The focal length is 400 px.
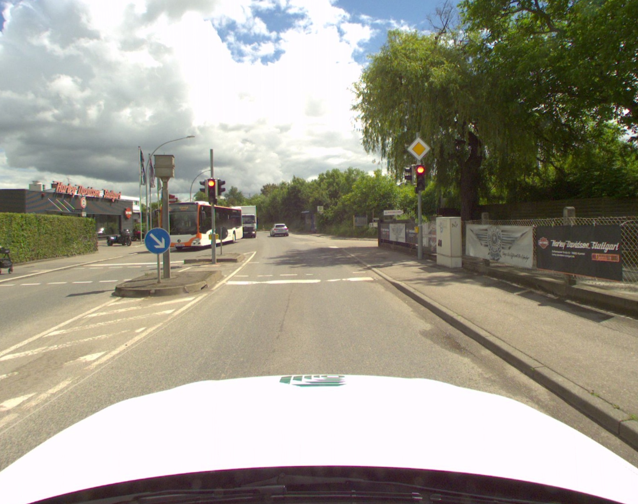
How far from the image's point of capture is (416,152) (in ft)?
44.0

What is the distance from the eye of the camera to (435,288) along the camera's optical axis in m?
8.12

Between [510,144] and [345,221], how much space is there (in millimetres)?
28804

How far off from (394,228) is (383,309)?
1224 cm

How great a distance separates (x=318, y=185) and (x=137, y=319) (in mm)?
50461

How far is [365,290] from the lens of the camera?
879 cm

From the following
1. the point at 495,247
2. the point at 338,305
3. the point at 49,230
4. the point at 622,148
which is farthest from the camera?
the point at 622,148

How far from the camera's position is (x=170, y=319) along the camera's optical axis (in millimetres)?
6458

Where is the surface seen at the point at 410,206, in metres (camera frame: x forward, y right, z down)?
(41.85, 9.52, -4.76)

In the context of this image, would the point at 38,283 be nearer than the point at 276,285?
No

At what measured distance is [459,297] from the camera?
714 cm

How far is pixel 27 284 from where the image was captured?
1130 cm

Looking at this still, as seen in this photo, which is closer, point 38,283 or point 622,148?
point 38,283

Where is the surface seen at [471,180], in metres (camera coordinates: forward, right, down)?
(24.03, 9.06, -4.26)

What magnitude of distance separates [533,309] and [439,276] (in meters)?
3.68

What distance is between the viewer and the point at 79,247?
2047cm

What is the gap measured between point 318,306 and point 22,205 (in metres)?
30.6

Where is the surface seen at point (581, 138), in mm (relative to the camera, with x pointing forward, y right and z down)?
(22507, 14642, -6324)

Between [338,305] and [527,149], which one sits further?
[527,149]

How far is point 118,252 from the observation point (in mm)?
25253

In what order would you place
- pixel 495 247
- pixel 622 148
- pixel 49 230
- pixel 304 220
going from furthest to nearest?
pixel 304 220
pixel 622 148
pixel 49 230
pixel 495 247

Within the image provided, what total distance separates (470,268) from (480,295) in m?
3.29

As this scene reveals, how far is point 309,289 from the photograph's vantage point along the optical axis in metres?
9.29
